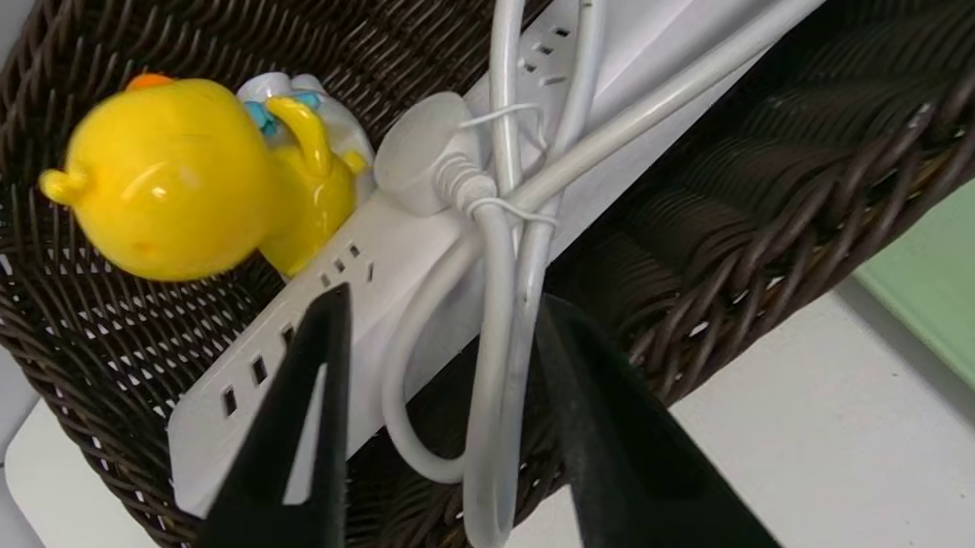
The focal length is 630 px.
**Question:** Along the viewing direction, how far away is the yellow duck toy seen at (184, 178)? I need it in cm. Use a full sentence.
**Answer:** Seen from the camera, the yellow duck toy seen at (184, 178) lies at a depth of 15.7 cm.

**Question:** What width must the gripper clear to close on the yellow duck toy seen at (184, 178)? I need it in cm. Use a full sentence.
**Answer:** From the image, the width of the yellow duck toy seen at (184, 178) is estimated at 7.2 cm.

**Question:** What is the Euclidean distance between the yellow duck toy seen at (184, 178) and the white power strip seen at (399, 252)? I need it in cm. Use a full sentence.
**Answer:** The 3D distance between the yellow duck toy seen at (184, 178) and the white power strip seen at (399, 252) comes to 5.8 cm.

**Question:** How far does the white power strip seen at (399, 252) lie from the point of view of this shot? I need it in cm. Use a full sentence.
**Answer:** The estimated depth of the white power strip seen at (399, 252) from the camera is 16.7 cm.

